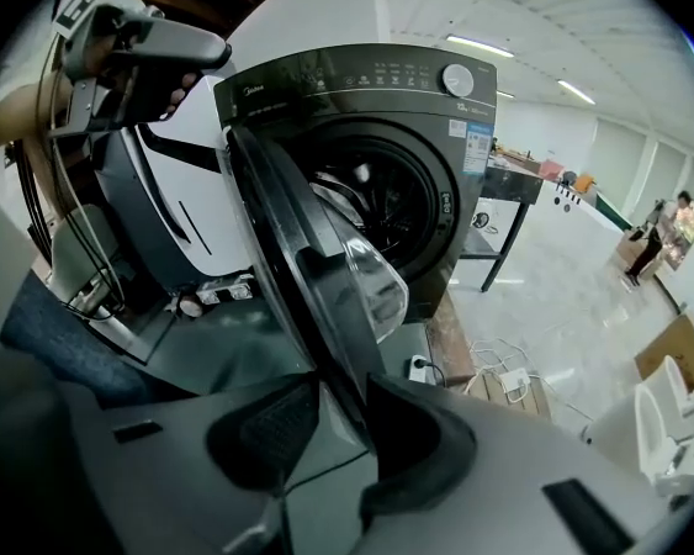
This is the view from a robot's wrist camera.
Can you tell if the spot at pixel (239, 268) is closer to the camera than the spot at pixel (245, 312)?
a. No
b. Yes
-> b.
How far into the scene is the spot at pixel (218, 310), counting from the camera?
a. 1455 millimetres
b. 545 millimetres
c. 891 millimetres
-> c.
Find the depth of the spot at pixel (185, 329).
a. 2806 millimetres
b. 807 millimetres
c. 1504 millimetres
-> b.
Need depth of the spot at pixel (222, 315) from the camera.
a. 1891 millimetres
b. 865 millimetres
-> b.
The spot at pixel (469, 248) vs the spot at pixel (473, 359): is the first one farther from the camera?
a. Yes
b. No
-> a.
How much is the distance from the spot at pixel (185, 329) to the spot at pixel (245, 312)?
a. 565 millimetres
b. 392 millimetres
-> b.
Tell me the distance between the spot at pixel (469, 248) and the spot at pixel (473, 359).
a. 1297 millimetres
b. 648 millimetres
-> b.
